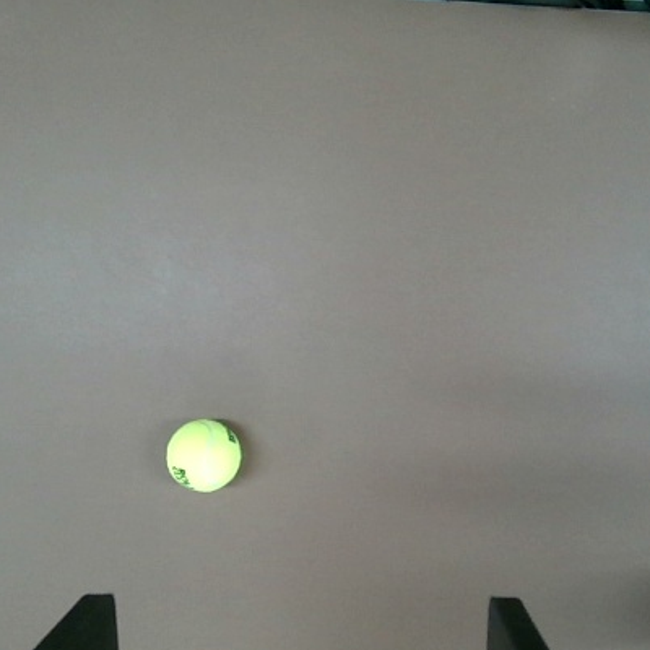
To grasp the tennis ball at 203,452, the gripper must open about 67 millimeters.
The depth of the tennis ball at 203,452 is 577 millimeters.
